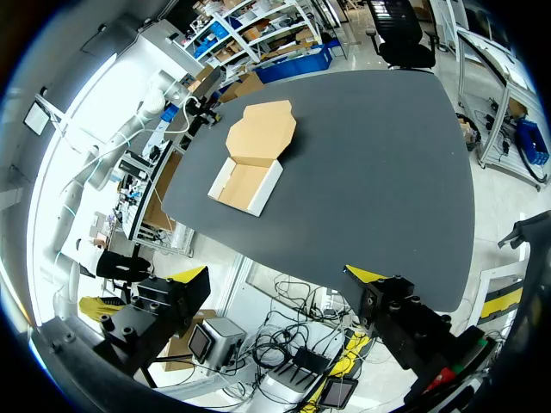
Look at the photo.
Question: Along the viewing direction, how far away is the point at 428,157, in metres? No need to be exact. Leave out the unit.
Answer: 0.27

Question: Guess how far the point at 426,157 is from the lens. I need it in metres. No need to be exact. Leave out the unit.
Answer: 0.28

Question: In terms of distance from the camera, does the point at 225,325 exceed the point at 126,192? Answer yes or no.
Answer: no

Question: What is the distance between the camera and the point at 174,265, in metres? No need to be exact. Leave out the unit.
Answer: 1.89

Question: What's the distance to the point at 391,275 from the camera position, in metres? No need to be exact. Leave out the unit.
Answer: 0.25

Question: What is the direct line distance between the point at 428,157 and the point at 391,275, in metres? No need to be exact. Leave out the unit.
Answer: 0.26

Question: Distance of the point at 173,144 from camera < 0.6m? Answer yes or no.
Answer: no

